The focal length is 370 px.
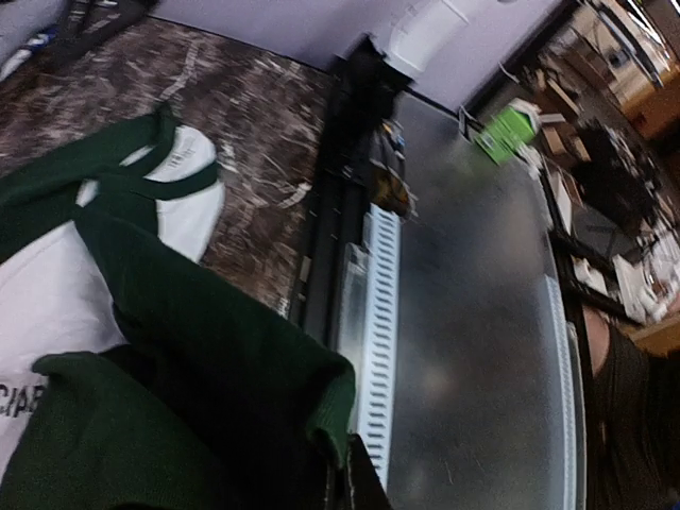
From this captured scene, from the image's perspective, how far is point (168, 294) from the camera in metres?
0.217

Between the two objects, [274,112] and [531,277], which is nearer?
[274,112]

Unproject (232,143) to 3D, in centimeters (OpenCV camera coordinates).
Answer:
(-12.3, -14.0, 42.8)

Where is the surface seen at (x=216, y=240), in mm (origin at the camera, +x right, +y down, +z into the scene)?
(-119, -16, 365)

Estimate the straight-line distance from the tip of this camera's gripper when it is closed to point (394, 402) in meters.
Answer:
0.296

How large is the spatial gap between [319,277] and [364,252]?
7.2 cm

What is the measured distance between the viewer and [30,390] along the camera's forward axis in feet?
0.667

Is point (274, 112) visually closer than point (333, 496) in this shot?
No

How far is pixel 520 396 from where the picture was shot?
1.443 feet

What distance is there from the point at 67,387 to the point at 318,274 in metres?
0.272

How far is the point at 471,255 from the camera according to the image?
517 millimetres

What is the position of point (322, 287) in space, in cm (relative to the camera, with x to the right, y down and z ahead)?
(-0.9, 3.3, 39.2)

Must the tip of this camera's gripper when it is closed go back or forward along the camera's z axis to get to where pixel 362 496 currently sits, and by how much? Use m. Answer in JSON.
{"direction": "back", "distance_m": 0.030}

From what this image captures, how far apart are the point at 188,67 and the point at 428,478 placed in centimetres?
62.2

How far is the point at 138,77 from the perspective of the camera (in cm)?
41.6

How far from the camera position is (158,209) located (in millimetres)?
324

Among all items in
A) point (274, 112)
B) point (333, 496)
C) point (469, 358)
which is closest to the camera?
point (333, 496)

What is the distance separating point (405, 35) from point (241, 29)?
39.3 cm

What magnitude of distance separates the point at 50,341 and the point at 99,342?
0.044m

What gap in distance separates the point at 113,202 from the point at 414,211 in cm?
38.4

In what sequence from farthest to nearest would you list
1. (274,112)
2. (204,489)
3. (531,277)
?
(531,277)
(274,112)
(204,489)

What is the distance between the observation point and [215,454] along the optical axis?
227 millimetres

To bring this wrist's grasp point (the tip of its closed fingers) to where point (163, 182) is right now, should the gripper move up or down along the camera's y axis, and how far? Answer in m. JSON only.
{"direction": "up", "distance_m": 0.130}

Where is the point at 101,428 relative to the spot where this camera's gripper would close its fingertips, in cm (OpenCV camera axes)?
(-16.0, 6.4, 10.4)

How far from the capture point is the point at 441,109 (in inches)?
27.04

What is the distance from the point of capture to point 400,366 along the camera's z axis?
0.386m

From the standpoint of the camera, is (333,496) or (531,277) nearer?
(333,496)
